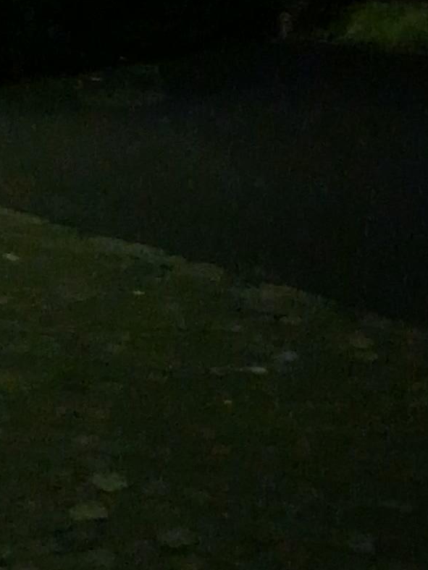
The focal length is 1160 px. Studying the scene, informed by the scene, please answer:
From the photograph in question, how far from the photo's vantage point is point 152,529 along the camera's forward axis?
104 inches

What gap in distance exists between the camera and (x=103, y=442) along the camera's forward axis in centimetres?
309

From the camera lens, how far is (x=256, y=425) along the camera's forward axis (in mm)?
3195

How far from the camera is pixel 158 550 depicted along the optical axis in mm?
2564

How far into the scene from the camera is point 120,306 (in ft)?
13.6

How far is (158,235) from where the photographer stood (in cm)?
497

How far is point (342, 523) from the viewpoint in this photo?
269 centimetres
